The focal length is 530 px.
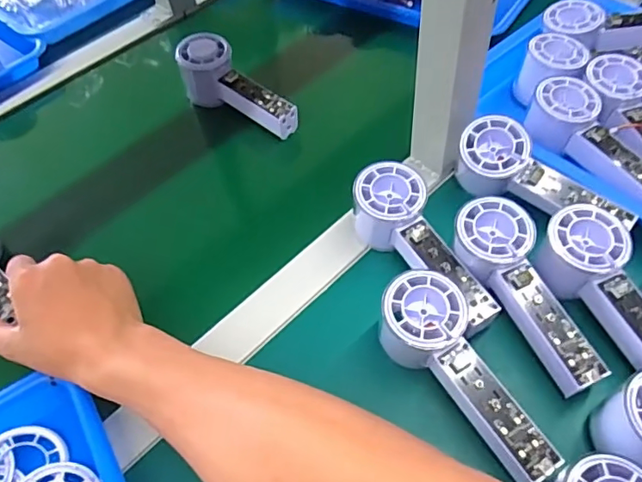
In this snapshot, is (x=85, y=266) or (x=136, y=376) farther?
(x=85, y=266)

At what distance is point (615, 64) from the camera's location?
1.623ft

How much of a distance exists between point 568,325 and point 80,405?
35.0 centimetres

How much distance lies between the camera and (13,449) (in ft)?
1.219

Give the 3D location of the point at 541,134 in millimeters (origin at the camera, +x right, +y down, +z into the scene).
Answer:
(206, -99, 499)

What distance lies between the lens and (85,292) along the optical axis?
0.376 m

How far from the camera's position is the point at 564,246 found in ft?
1.264

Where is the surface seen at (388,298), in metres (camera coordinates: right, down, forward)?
(0.047, 0.040, 0.368)

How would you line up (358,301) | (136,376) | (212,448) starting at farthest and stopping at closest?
1. (358,301)
2. (136,376)
3. (212,448)

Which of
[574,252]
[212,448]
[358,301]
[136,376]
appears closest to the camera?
[212,448]

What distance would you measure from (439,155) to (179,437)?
0.325 meters

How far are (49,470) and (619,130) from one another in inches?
20.70

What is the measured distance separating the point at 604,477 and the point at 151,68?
0.837 metres

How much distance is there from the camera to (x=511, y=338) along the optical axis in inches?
15.96

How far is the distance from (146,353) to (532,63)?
439 millimetres

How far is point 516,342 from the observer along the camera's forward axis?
40.3cm

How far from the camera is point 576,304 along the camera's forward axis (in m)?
0.412

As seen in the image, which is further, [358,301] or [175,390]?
[358,301]

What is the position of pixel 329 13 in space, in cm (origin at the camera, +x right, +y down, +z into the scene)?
(1.1, -30.9, 72.4)

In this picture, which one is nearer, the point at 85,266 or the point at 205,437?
the point at 205,437

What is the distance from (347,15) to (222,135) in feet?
0.801

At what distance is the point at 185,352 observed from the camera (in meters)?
0.340

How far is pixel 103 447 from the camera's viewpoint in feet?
1.197
